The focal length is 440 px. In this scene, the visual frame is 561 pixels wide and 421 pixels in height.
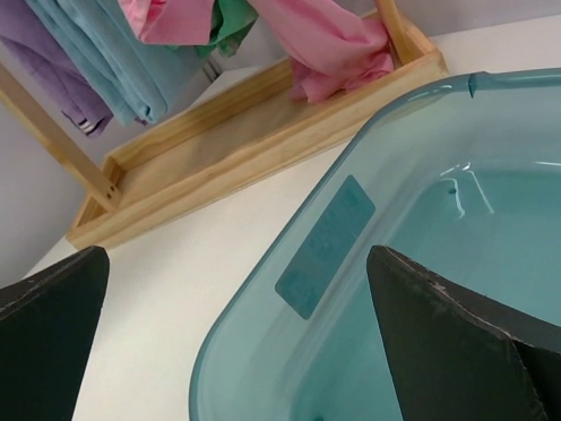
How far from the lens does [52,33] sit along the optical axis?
45.0 centimetres

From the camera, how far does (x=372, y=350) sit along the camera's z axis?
0.348 m

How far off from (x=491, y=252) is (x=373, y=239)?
3.83 inches

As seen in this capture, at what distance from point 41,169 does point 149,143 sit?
0.219 meters

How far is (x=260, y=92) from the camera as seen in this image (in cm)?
75.6

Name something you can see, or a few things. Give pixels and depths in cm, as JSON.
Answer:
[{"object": "single wooden rack", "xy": [226, 139], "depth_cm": 72.0}]

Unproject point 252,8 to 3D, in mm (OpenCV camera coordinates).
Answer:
(-32, -233, 499)

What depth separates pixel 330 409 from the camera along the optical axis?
13.03 inches

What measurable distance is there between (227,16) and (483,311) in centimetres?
46.2

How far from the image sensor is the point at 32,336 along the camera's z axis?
3.67 inches

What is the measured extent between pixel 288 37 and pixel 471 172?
246 millimetres

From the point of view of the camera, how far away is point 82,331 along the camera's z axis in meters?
0.123

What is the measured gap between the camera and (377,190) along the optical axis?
16.30 inches

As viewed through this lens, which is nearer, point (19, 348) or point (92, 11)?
point (19, 348)

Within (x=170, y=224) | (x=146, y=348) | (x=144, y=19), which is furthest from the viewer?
(x=170, y=224)

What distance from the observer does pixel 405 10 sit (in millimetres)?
680

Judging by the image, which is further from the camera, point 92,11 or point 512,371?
point 92,11

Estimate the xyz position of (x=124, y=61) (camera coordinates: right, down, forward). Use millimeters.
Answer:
(-168, -161, 462)
